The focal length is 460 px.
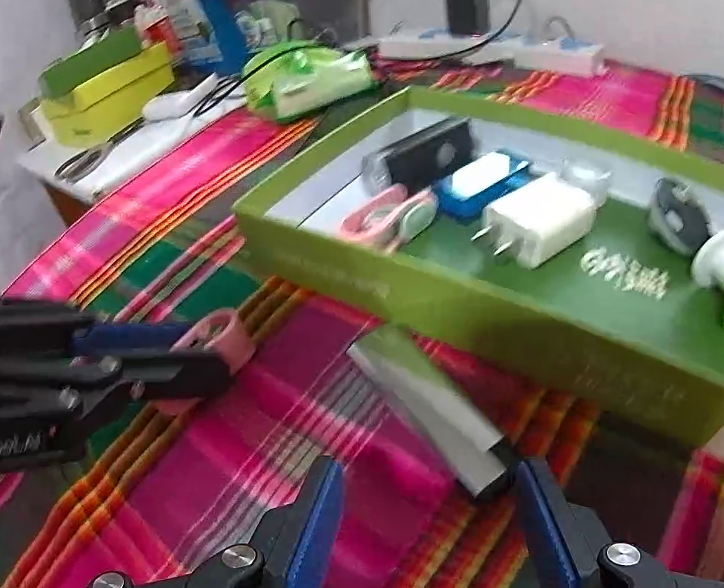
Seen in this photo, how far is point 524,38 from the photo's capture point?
425 mm

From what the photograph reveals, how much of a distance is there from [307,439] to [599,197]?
0.18m

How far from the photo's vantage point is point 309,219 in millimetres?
233

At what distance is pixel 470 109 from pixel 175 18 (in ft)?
1.88

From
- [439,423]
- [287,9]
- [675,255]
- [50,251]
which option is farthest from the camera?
[287,9]

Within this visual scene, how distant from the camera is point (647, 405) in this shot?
0.384ft

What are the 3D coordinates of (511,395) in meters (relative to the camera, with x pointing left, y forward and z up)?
(-0.051, 0.148, -0.034)

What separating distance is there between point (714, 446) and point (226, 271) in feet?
0.76

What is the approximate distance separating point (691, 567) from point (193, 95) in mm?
620

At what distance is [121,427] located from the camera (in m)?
0.17

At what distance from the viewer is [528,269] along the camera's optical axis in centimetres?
18.3

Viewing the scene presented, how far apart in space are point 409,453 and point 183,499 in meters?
0.08

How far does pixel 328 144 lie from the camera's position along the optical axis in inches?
8.95

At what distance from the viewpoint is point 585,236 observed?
0.19 m

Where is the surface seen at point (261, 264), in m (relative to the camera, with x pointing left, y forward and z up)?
(0.047, 0.211, 0.014)

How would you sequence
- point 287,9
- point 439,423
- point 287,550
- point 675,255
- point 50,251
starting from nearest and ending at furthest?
point 287,550, point 439,423, point 675,255, point 50,251, point 287,9

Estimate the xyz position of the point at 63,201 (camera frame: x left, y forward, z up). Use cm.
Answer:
(69.5, 87.9, 23.4)

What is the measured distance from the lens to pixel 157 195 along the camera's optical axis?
0.34 meters

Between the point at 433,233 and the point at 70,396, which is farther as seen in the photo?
the point at 433,233

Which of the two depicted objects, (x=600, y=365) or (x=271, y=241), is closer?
(x=600, y=365)

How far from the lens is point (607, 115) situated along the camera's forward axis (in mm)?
306

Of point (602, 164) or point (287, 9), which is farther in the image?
point (287, 9)

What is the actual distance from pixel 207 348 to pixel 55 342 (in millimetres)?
71
